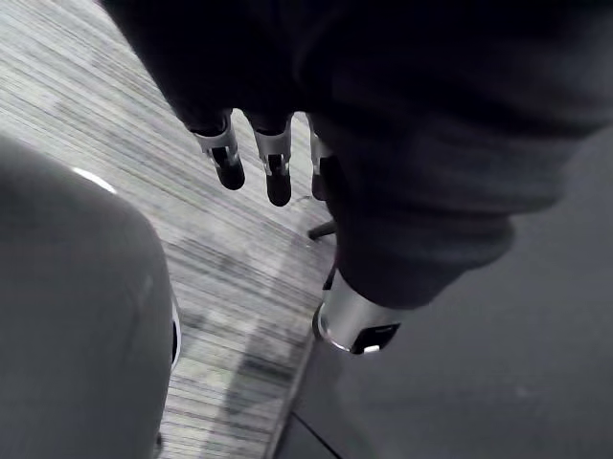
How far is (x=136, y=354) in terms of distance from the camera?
0.11 metres

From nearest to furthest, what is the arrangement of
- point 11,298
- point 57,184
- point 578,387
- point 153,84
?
1. point 11,298
2. point 57,184
3. point 578,387
4. point 153,84

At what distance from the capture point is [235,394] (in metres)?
0.57

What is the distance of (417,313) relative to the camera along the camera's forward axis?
11.21 inches

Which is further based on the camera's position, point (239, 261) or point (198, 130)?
point (239, 261)

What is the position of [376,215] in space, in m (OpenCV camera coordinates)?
(0.015, -0.006, 0.066)

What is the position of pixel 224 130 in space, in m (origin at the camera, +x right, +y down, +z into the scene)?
(-0.038, -0.046, 0.122)

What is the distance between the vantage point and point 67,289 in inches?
3.71

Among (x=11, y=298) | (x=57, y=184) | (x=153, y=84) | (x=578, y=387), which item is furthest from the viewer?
(x=153, y=84)

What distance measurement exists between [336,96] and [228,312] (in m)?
0.58

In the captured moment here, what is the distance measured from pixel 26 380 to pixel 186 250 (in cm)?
47.8

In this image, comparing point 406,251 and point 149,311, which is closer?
point 406,251

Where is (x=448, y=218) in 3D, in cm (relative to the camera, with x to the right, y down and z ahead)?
(2.9, -0.5, 6.2)

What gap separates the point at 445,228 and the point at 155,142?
1.996ft

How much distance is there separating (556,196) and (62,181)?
157 millimetres

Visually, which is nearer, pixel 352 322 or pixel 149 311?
pixel 352 322

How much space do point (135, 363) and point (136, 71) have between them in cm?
61.6

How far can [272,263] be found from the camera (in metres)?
0.63

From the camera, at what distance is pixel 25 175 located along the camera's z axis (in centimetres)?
9.7

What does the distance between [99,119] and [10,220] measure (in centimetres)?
54.5

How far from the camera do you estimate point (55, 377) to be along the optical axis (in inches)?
3.27

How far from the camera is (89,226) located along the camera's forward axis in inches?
4.29

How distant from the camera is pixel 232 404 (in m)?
0.57
